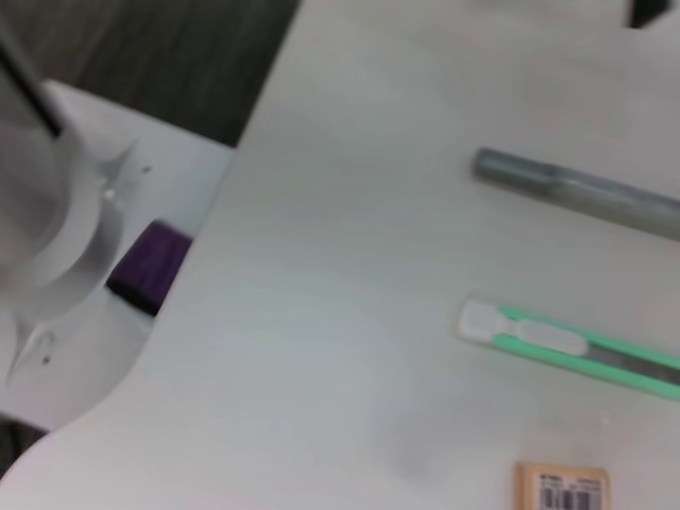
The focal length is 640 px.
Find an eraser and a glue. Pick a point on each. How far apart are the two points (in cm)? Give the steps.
Eraser: pixel (563, 489), depth ≈ 23.8 cm
Glue: pixel (579, 193), depth ≈ 27.0 cm
Gap across the image ≈ 11.3 cm
Depth gap = 27.0 - 23.8 = 3.2 cm
Distance = √(gap across the image² + depth gap²) = √(11.3² + 3.2²) = 11.7 cm
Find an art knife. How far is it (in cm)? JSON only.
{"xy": [574, 342], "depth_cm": 25.6}
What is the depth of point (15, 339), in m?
0.69
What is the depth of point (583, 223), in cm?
27.6
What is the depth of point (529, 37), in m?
0.30
